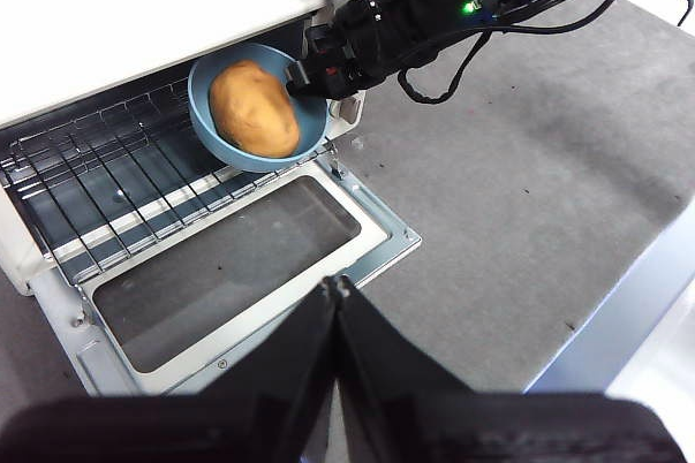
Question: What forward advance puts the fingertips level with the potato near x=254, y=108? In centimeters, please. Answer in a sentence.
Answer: The approach-axis offset between the TCP and the potato near x=254, y=108 is 32.0 cm.

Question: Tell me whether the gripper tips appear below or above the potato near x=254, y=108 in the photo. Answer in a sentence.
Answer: In the photo, the gripper tips are below the potato near x=254, y=108.

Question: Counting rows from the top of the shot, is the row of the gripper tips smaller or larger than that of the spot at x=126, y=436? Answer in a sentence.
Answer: The row number is smaller for the gripper tips.

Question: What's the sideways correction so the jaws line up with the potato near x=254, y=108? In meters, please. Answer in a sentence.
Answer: Taken left-right from the claw, the potato near x=254, y=108 is located 0.067 m to the left.

